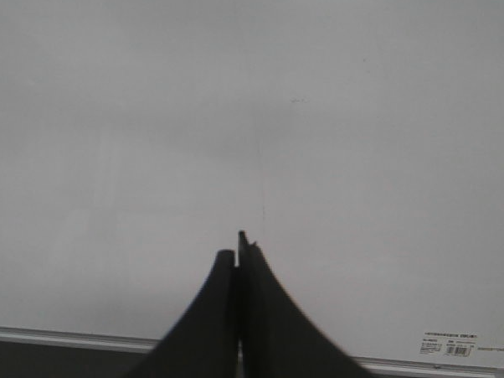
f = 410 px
the whiteboard at (x=156, y=116) L/R of the jaws:
left
remaining end effector advance to the whiteboard at (x=156, y=116) (cm):
21
